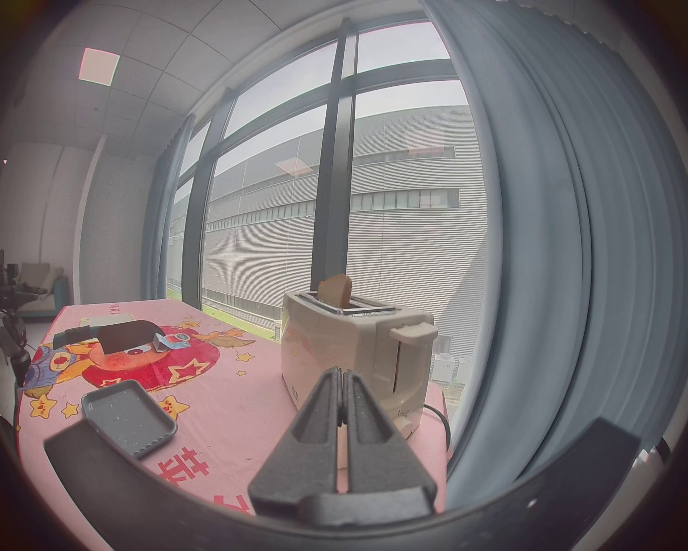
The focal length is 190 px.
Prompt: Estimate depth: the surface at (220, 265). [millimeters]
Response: Depth: 1206 mm.

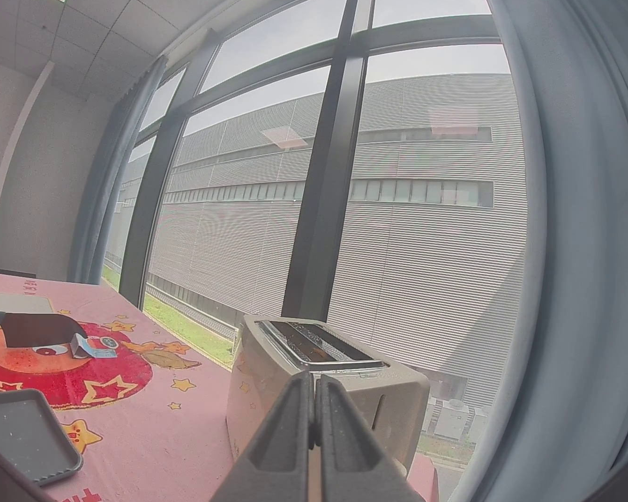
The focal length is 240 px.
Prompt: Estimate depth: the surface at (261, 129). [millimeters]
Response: Depth: 1054 mm.

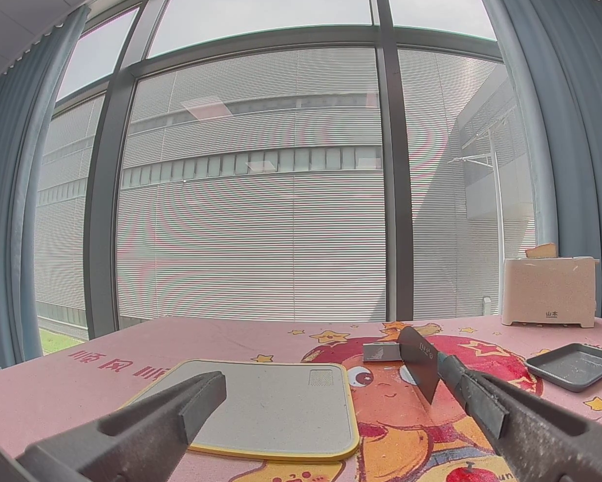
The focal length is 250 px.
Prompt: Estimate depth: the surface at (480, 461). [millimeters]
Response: Depth: 131 mm.

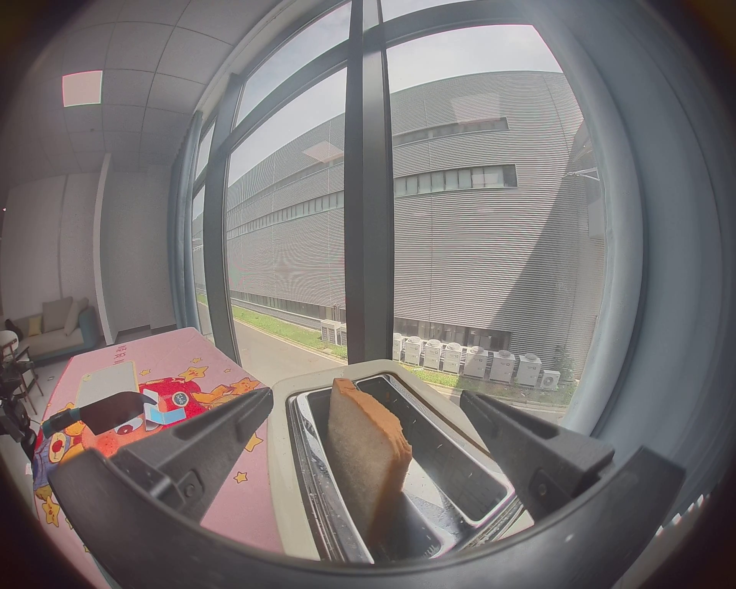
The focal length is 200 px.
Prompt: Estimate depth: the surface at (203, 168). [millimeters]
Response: Depth: 1515 mm.

